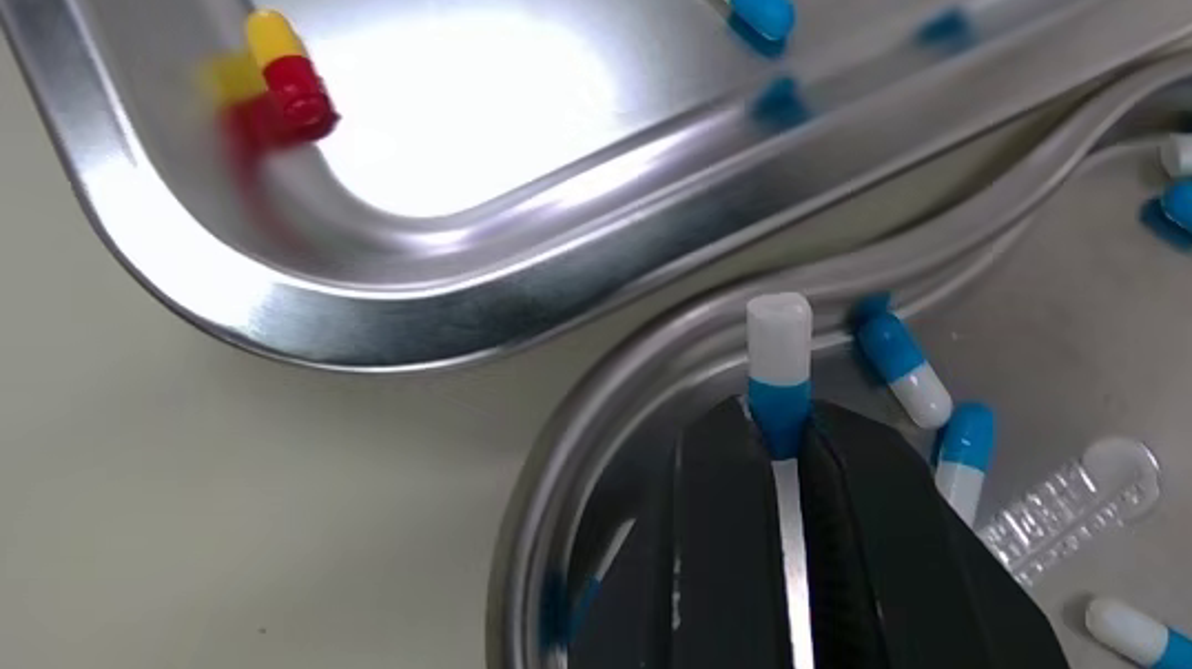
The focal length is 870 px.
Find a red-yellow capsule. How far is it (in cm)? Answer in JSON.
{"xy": [278, 49], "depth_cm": 13.8}
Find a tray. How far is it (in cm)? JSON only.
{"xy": [563, 136], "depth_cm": 14.8}
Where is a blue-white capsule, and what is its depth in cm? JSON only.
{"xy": [1124, 630], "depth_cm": 13.8}
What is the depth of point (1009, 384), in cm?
14.5
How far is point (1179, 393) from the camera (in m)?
0.150
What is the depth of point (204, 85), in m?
0.133
